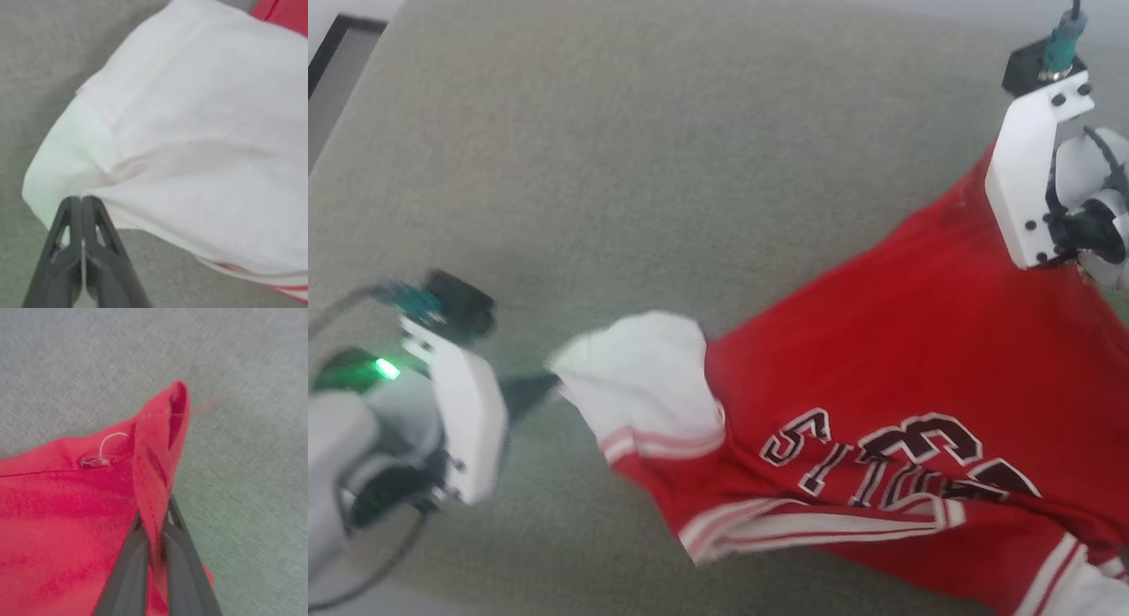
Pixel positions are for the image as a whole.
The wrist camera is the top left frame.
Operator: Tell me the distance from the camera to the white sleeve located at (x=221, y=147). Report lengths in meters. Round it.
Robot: 0.16 metres
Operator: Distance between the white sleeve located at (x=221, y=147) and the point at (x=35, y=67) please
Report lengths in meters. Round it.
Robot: 0.09 metres
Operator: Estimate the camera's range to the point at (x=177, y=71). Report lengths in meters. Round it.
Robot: 0.15 metres
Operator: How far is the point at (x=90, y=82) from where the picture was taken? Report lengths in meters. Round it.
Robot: 0.14 metres
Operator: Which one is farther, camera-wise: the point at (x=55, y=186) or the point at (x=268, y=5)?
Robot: The point at (x=268, y=5)
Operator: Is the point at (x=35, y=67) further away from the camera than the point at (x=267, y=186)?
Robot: No
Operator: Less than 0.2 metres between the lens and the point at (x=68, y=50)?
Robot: Yes
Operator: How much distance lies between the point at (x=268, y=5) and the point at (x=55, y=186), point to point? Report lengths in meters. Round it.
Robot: 0.15 metres
